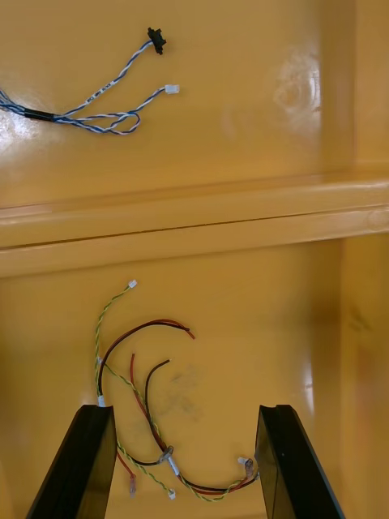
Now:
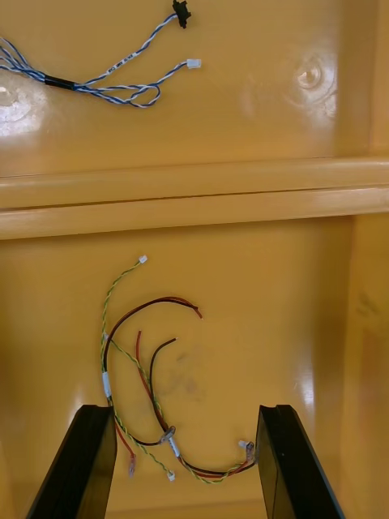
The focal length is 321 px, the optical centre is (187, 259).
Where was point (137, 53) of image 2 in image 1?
[115, 81]
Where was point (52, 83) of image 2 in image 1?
[31, 115]
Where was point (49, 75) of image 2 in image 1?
[29, 108]
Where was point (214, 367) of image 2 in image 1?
[209, 387]
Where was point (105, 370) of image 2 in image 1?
[101, 393]
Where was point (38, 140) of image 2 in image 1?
[22, 172]
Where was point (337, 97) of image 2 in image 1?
[320, 114]
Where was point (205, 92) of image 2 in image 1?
[186, 116]
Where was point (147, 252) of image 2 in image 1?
[136, 277]
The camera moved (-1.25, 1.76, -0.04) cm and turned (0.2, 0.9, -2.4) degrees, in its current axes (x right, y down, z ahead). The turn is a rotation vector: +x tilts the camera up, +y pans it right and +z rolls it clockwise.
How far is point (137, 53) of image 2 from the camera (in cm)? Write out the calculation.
Match in image 1: (115, 81)
Lens distortion: small
Without the rotation = (115, 81) rotated by (-0.2, -0.9, 2.4) degrees = (117, 79)
Disparity in y = 79 - 53 = 26 px
Pixels from centre = 79 - 259 = -180 px
Depth = (focal length × move down - pixels from centre × move ahead) / disparity = (321 × 1.76 - (-180) × (-0.04)) / 26 = (564.96 - 7.2) / 26 = 557.76 / 26 = 21.5 cm
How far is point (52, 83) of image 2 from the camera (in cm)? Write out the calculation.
Match in image 1: (31, 115)
Lens distortion: small
Without the rotation = (31, 115) rotated by (-0.2, -0.9, 2.4) degrees = (31, 109)
Disparity in y = 109 - 83 = 26 px
Pixels from centre = 109 - 259 = -150 px
Depth = (focal length × move down - pixels from centre × move ahead) / disparity = (321 × 1.76 - (-150) × (-0.04)) / 26 = (564.96 - 6) / 26 = 558.96 / 26 = 21.5 cm
